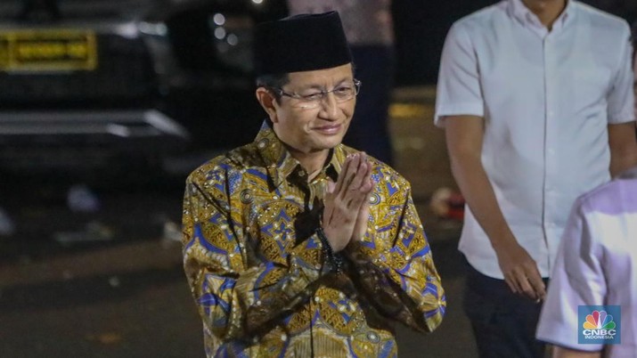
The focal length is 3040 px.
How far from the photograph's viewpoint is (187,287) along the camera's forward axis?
13828 millimetres

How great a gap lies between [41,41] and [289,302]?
1032 cm

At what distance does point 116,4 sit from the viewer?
52.6 feet

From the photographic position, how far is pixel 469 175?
7527 millimetres

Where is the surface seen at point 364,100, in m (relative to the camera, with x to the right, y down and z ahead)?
(0.18, -0.31, 12.01)

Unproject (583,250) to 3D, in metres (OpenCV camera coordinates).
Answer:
(0.38, 0.10, 4.33)

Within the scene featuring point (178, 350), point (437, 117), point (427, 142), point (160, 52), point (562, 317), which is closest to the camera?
point (562, 317)

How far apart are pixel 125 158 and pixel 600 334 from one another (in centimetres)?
1230

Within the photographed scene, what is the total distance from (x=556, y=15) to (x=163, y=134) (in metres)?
8.82

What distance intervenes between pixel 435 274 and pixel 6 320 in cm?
719

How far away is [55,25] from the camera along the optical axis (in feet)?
51.4

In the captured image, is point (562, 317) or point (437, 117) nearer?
point (562, 317)

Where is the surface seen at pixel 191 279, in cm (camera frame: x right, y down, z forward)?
(-24, 19, 575)

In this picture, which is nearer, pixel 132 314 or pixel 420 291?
pixel 420 291

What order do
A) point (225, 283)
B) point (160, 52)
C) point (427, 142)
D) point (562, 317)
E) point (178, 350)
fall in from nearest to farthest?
point (562, 317) → point (225, 283) → point (178, 350) → point (160, 52) → point (427, 142)

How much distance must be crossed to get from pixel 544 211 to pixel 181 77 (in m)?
8.52

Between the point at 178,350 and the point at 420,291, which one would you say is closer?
the point at 420,291

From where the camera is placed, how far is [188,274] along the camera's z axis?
228 inches

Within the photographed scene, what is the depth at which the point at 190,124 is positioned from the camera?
1625cm

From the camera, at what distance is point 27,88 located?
53.0ft

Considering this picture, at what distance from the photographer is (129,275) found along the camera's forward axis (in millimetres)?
14336

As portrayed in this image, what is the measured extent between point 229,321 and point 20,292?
824 centimetres

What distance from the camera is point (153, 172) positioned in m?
17.1
